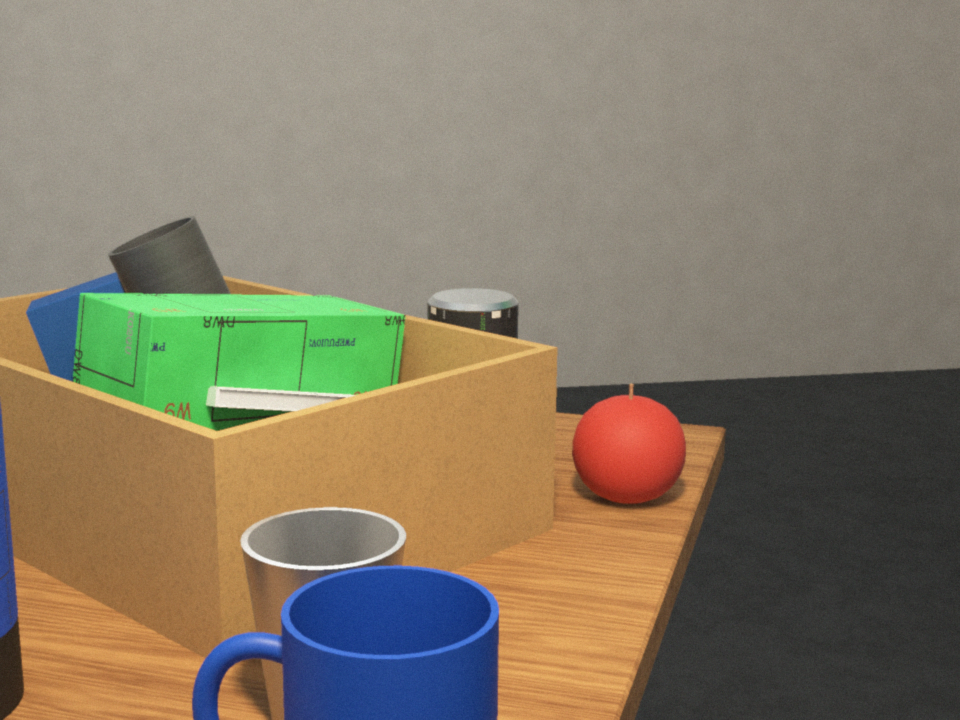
Query: Tell which is farther away: point (420, 446) or point (45, 289).
Result: Point (45, 289)
Query: Tell which is farther away: point (769, 655) or point (85, 494).
Result: Point (769, 655)
Query: Tell which is farther away: point (688, 434) or the box at (231, 349).
Result: Point (688, 434)
Query: Taking 600 cm as the threshold, is point (742, 403) beyond it from the camera?
Result: No
Query: How much distance separates the camera from point (151, 68), in cm?
Result: 315 cm
Query: What is the true 3D distance from point (85, 494) to the box at (231, 349), in cm?
Result: 12 cm
Query: Distance from point (742, 403) to point (45, 289), in cm?
Result: 178 cm
Query: I want to know how far point (688, 434) is from point (151, 68). (in cm)
Result: 243 cm
